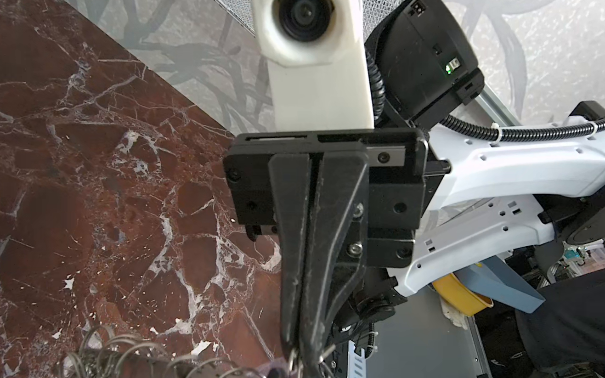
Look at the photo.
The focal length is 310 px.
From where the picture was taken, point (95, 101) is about 47.3 centimetres away.
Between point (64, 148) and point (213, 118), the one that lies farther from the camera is point (213, 118).
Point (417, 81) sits 20.0 centimetres from the camera.
